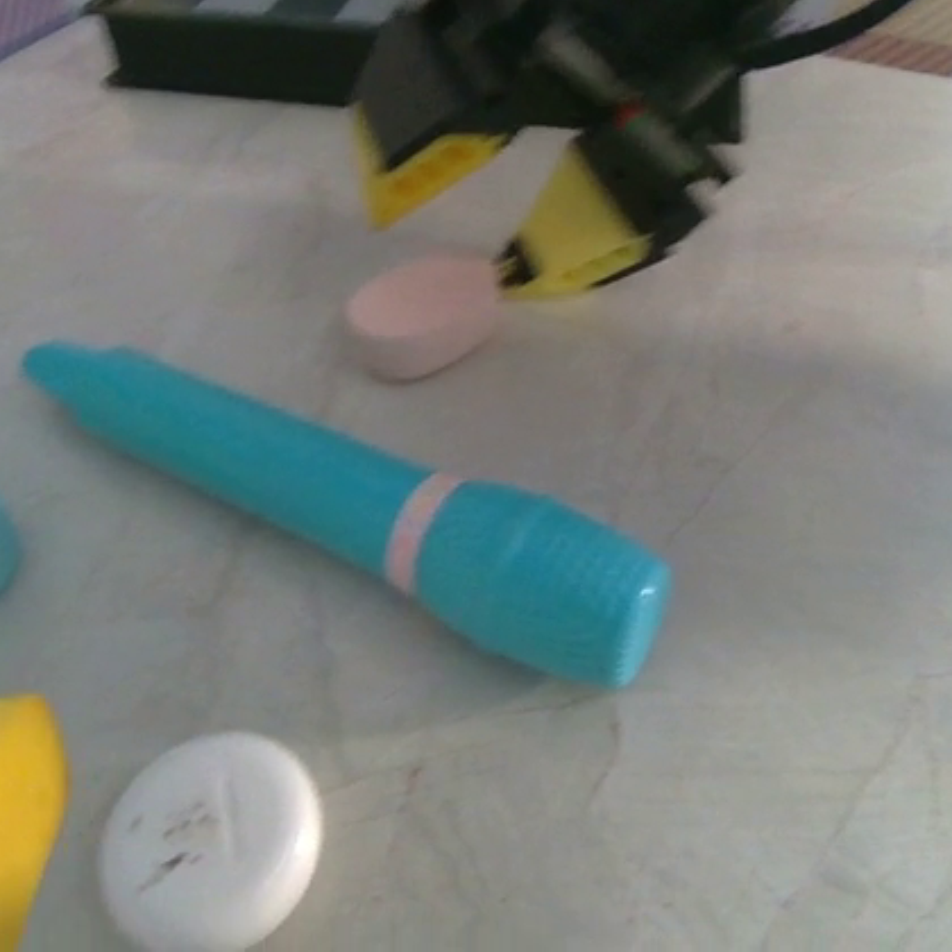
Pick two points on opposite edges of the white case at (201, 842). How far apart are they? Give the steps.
True span ≈ 5.0 cm
Edge pixels: (100, 842), (323, 842)
Span in pixels = 323 − 100 = 223 px
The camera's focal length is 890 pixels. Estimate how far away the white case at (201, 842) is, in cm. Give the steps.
Distance from the camera = focal length × true span ÷ span in pixels = 890 × 5.0 ÷ 223 = 20.0 cm
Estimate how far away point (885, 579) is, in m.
0.270
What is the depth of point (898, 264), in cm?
38.4
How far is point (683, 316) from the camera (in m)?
0.359
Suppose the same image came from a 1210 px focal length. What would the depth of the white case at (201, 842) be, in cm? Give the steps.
Distance from the camera = focal length × true span ÷ span in pixels = 1210 × 5.0 ÷ 223 = 27.1 cm
